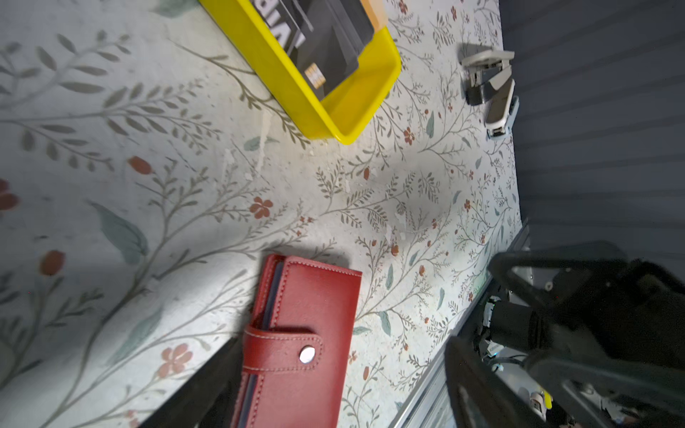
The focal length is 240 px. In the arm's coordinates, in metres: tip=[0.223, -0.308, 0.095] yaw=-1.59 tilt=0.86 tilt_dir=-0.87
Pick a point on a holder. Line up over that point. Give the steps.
Holder: at (300, 341)
Spot straight below the gripper: (275, 311)
Gap right in the picture: about 0.014 m
Gap up in the picture: about -0.019 m
Picture right, in the arm's axes = (cos(yaw), sin(yaw)) = (cos(-1.59), sin(-1.59)) = (-0.019, -1.000)
Picture up, in the arm's axes = (-sin(yaw), cos(yaw)) = (1.000, -0.019)
Move = gap right * picture right + gap up * picture up = 0.014 * (-0.019, -1.000) + (-0.019) * (1.000, -0.019) = (-0.019, -0.014) m
Goal = tip + move = (0.223, -0.308) + (-0.019, -0.014) = (0.204, -0.322) m
Length of the move = sqrt((-0.019)^2 + (-0.014)^2) = 0.024 m
Already lined up (within 0.02 m)? 0.024 >= 0.02, so no
